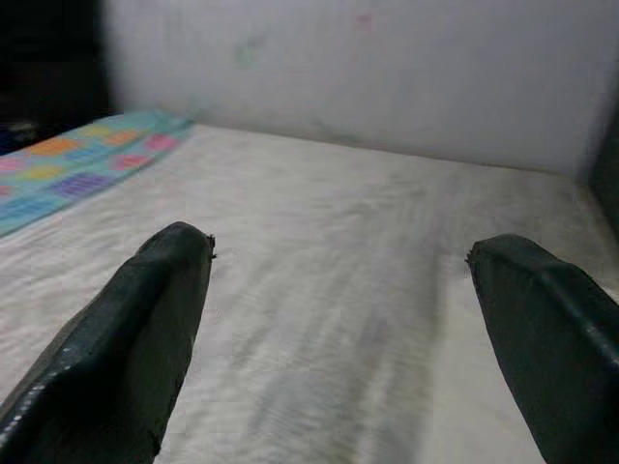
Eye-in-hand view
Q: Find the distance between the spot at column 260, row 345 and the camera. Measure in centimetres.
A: 57.3cm
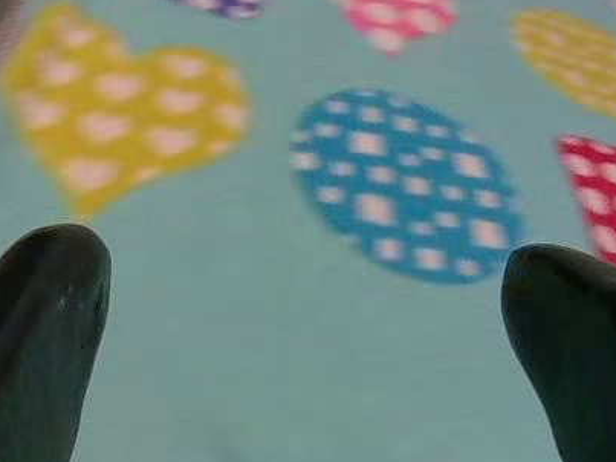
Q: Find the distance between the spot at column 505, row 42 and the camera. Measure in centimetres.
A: 46.9cm
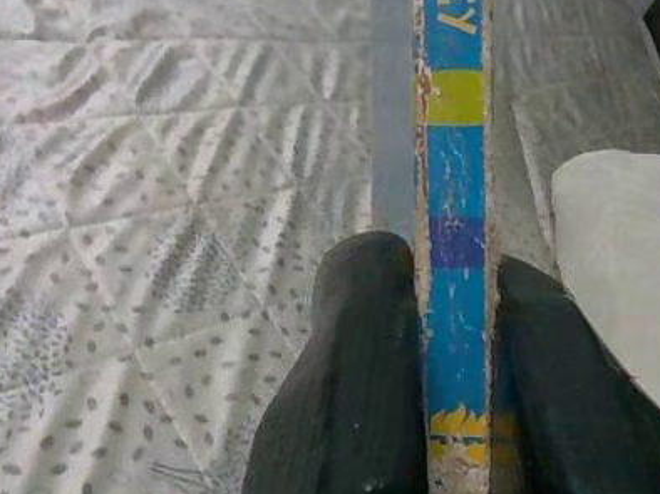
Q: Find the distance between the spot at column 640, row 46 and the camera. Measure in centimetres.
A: 110.9cm
